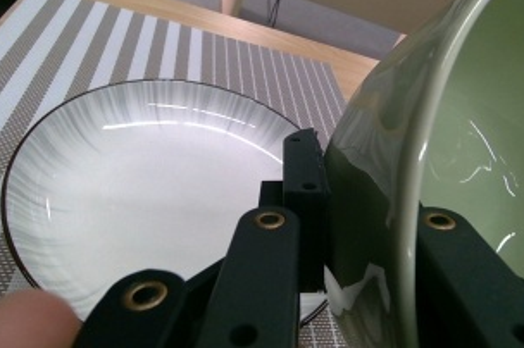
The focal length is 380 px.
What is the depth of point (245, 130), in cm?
27.1
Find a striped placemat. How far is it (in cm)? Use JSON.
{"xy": [73, 43], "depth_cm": 29.6}
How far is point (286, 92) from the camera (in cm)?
36.5
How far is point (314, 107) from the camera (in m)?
0.36
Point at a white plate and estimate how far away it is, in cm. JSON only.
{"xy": [142, 164], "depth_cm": 22.8}
